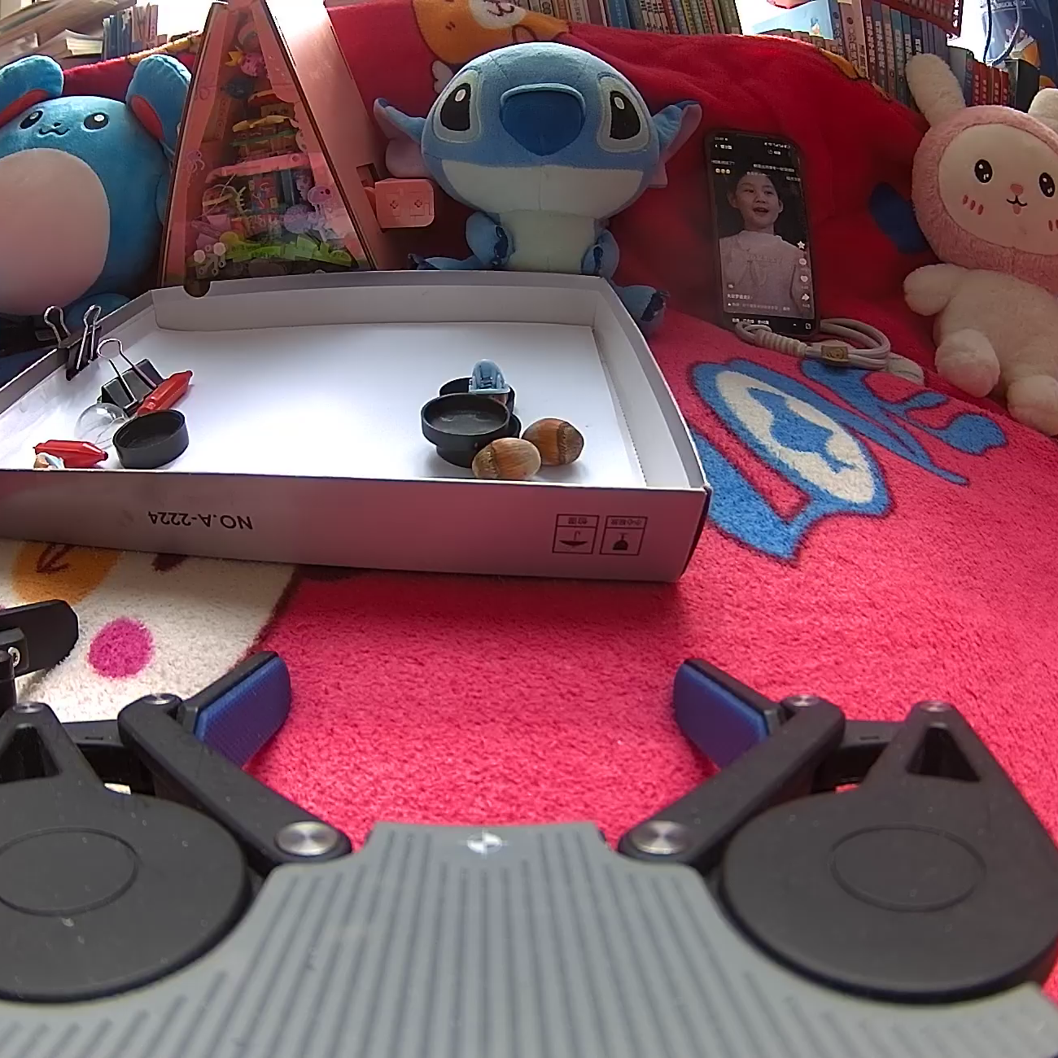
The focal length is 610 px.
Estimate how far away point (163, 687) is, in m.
0.144
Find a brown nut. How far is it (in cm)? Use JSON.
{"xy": [509, 456], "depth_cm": 21.2}
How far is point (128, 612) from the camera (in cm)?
16.4
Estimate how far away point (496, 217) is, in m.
0.348
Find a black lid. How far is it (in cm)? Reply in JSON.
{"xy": [152, 439], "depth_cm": 23.6}
